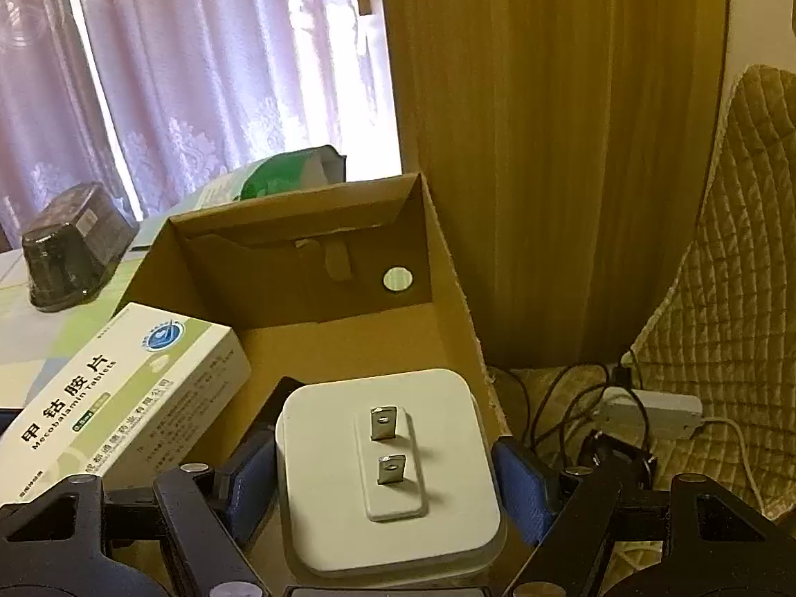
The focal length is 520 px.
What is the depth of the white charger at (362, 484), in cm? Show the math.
Real size ≈ 5.0 cm
Opposite edges: (280, 495), (491, 468)
Size in the image = √((491 − 280)² + (495 − 468)²) = 213 px
Depth = focal length × real size ÷ size in the image = 520 × 5.0 ÷ 213 = 12.2 cm
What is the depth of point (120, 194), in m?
1.47
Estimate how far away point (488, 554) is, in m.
0.11
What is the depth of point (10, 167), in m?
1.35
